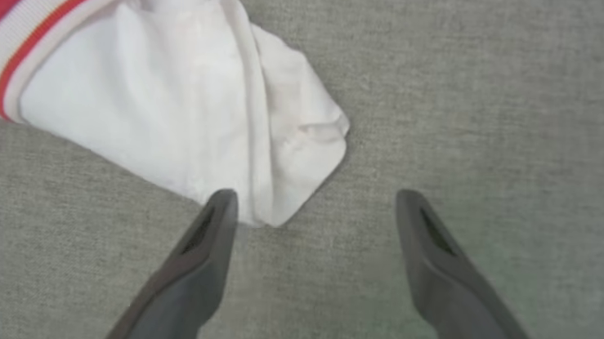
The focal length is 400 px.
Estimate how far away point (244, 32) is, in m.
0.127
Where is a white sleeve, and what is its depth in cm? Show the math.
Location: (169, 86)
Edge pixels: (72, 31), (340, 160)
Size in pixels = √((340 − 72)² + (160 − 31)²) = 297 px
Physical size ≈ 9.1 cm
Depth = focal length × physical size / size in pixels = 400 × 9.1 / 297 = 12.3 cm
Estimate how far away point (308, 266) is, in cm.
13.4
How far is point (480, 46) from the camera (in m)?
0.130
